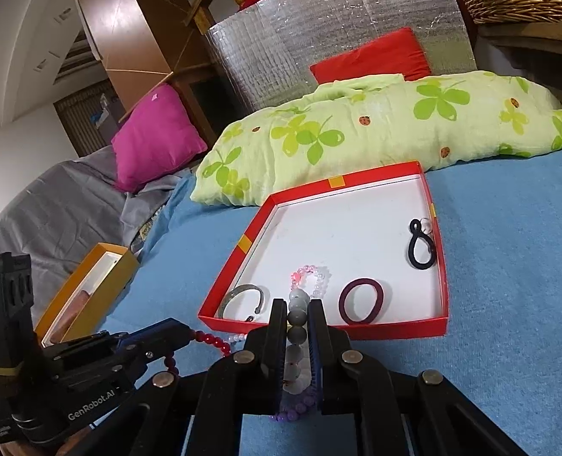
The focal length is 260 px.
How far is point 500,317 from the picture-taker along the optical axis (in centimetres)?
15.2

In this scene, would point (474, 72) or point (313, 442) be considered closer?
point (313, 442)

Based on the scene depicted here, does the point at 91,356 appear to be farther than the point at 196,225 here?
No

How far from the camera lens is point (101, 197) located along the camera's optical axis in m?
0.77

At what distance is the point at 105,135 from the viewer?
3710mm

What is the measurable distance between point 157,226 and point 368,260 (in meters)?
0.61

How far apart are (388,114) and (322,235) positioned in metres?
0.23

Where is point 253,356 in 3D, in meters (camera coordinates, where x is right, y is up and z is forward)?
(-0.009, -0.040, 0.075)

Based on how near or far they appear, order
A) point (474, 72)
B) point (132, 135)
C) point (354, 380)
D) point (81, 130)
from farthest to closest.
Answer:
point (81, 130) > point (132, 135) > point (474, 72) > point (354, 380)

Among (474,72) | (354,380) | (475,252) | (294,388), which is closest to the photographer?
(354,380)

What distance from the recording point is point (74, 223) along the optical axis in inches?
26.78

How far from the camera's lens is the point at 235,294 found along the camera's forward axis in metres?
0.33

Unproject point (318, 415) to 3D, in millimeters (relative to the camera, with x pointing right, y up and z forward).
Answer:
(29, -150, 169)

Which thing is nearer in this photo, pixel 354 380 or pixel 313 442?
pixel 354 380

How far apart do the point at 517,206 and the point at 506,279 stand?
0.12 m

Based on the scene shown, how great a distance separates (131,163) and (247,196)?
0.58 metres

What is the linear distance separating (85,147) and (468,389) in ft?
17.06

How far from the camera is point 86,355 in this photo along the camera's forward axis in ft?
0.46

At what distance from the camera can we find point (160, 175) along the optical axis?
2.840ft

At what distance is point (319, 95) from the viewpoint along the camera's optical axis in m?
0.74

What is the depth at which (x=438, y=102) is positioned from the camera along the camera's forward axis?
320 millimetres

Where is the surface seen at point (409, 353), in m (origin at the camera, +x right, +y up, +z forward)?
(0.104, -0.102, 0.177)

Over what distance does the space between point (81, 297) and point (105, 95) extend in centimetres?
446.4
